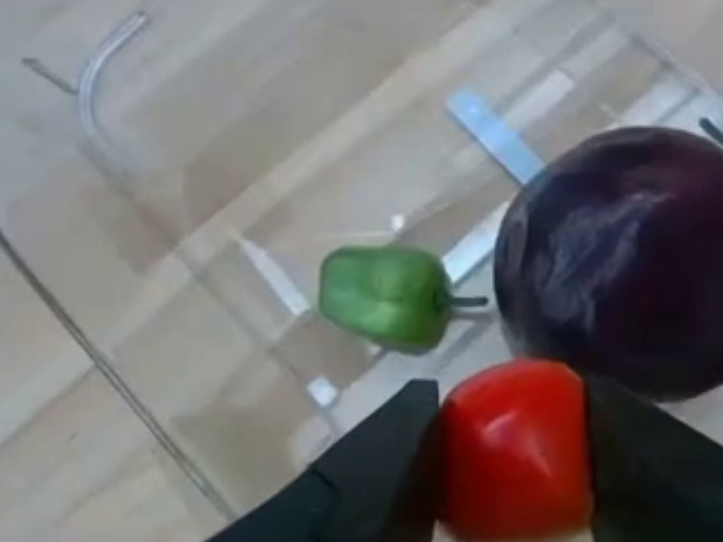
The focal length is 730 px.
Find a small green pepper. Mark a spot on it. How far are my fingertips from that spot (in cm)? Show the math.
Where the fingertips would meet: pixel (512, 417), depth ≈ 11.0 cm
Small green pepper: pixel (383, 298), depth ≈ 19.2 cm
Forward = object depth - fingertip depth = 19.2 - 11.0 = 8.2 cm
Right of the fingertips ≈ -2.6 cm
Down from the fingertips ≈ -1.7 cm
Straight-line distance = √(forward² + right² + down²) = √(8.2² + (-2.6)² + (-1.7)²) = 8.8 cm
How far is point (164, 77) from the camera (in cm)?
23.8
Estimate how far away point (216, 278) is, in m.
0.223
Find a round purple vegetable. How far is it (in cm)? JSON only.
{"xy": [645, 263], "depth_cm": 15.8}
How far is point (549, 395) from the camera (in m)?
0.098
